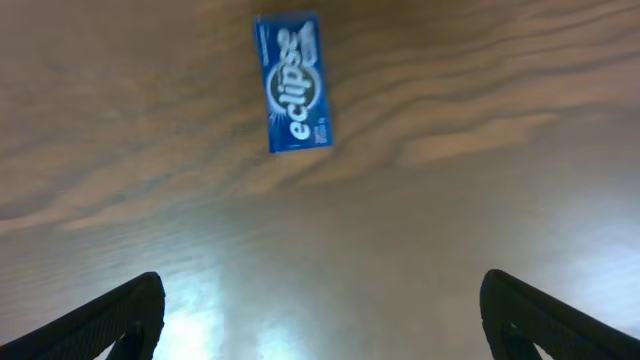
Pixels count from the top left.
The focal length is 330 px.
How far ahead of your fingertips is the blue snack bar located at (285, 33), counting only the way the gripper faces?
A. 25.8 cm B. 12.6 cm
B
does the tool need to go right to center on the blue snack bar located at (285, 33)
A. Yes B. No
B
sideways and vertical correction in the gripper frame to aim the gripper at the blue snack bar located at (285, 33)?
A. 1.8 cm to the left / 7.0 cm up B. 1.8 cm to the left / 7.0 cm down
A
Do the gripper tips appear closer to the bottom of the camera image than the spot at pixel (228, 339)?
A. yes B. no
B
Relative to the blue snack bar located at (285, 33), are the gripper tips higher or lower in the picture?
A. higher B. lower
B
